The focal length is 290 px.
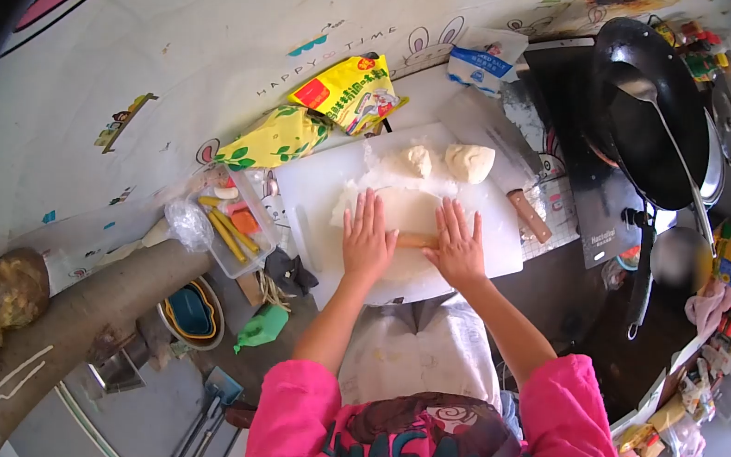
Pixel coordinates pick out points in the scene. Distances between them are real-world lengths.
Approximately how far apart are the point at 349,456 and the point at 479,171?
45.9cm

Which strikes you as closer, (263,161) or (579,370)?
(579,370)

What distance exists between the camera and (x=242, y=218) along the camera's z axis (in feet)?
1.807

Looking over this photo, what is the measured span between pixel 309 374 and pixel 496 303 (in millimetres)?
287

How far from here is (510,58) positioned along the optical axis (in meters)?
0.380

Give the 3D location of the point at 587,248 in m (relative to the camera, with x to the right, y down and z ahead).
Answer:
(0.418, 0.027, 0.419)

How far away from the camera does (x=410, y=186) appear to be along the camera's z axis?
1.681 ft

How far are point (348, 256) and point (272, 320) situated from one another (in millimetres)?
861

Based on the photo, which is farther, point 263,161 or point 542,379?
point 263,161

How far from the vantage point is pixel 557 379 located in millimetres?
238

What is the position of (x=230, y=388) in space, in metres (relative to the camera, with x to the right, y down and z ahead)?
(-0.879, 0.969, 1.445)

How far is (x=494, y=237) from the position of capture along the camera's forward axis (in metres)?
0.507

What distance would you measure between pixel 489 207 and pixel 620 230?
29.6cm

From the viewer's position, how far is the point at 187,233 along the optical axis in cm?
50.2

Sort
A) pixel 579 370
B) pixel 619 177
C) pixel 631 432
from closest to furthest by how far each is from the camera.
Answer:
pixel 579 370 < pixel 619 177 < pixel 631 432

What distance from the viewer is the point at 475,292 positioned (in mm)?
423

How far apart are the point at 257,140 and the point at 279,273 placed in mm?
295

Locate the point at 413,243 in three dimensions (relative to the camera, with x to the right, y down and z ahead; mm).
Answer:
(85, 26, 505)

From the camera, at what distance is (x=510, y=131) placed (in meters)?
0.472

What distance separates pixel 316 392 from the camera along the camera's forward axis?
0.914ft

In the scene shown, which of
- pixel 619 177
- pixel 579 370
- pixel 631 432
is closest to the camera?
pixel 579 370

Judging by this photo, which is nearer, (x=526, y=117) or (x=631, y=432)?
(x=526, y=117)

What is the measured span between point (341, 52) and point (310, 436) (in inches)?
17.07
